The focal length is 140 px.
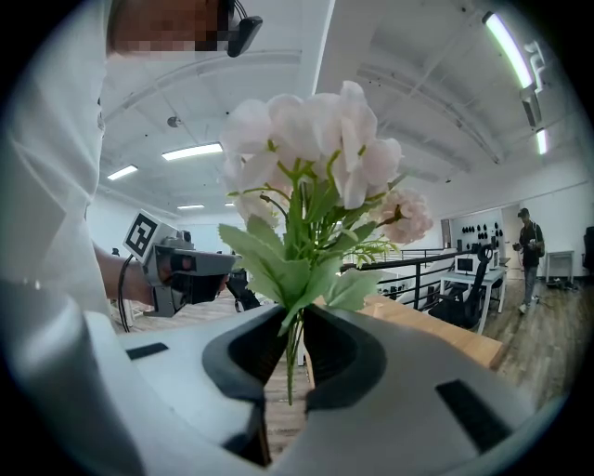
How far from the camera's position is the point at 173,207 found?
5.268 metres

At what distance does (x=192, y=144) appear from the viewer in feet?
8.274

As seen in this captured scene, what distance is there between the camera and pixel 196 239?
566.0 centimetres

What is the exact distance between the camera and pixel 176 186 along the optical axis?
4.449 m

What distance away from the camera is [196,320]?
6.303 feet

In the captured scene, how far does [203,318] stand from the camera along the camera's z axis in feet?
6.648

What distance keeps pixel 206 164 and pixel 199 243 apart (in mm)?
3747

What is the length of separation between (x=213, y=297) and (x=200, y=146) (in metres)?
2.587

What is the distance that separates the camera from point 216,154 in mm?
3120

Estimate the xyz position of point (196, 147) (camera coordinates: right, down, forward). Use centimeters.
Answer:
(-162.5, -144.5, 173.7)

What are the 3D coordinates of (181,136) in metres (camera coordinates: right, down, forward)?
(-2.576, -2.245, 2.171)

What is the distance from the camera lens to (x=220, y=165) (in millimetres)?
3658

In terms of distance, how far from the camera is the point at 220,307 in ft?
8.537

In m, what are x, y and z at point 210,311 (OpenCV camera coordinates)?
(-1.723, 1.477, 2.321)

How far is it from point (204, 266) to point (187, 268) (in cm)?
2.8

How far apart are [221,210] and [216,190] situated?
97.0 centimetres
